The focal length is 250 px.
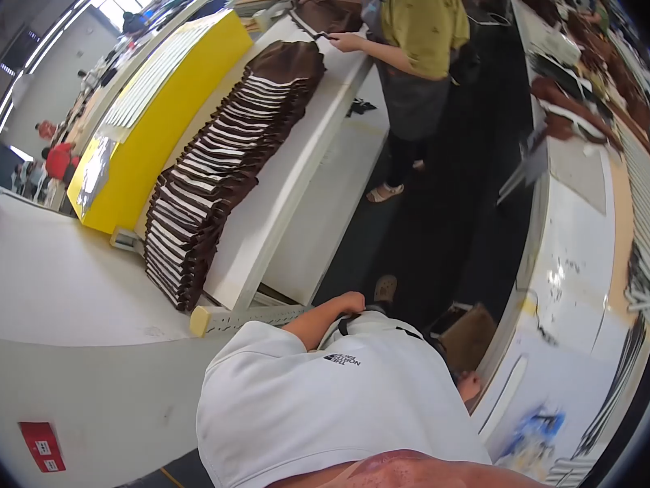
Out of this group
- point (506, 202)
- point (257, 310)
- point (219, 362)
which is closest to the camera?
point (219, 362)

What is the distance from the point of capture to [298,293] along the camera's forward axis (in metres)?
1.25

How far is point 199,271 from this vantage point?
61.4 centimetres

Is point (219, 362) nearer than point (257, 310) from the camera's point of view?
Yes

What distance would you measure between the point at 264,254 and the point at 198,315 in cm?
24.6

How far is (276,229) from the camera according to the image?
0.68 meters

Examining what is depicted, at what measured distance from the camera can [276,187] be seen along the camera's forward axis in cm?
67.4

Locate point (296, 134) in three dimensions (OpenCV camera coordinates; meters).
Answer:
(-0.081, -0.319, 0.683)

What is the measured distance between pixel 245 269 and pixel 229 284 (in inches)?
2.55

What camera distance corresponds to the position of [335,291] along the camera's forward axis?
1333 millimetres

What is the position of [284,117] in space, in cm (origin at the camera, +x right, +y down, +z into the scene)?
(-11.0, -35.6, 63.5)

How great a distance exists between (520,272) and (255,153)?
90.7 centimetres

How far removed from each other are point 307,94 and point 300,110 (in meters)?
0.07

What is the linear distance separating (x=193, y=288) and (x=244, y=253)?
7.07 inches

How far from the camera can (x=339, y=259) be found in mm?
1342

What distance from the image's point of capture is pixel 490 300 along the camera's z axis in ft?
4.79

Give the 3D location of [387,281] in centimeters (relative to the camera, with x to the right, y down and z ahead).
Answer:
(33.8, 20.0, 130.7)

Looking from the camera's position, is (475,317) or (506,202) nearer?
(475,317)

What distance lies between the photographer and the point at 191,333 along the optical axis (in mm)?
530

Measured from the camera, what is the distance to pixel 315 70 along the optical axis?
65.0 cm

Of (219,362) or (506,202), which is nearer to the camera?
(219,362)

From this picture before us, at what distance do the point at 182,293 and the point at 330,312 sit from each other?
0.42 meters

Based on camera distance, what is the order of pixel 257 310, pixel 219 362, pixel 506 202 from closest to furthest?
pixel 219 362
pixel 257 310
pixel 506 202
